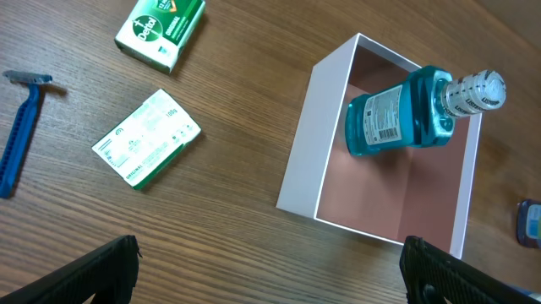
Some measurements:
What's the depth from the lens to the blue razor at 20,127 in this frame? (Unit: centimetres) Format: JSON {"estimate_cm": 24.4}
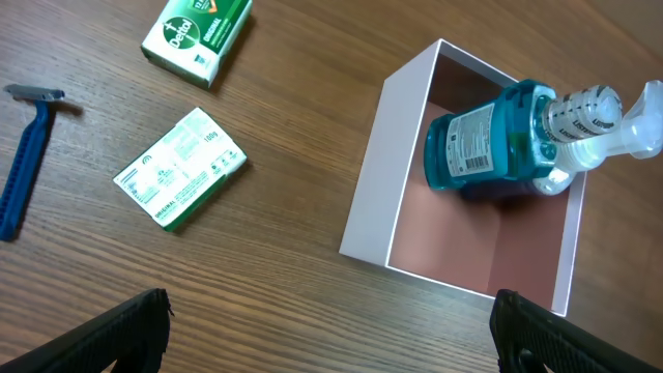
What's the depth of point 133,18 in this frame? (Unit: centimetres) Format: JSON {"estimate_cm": 28.0}
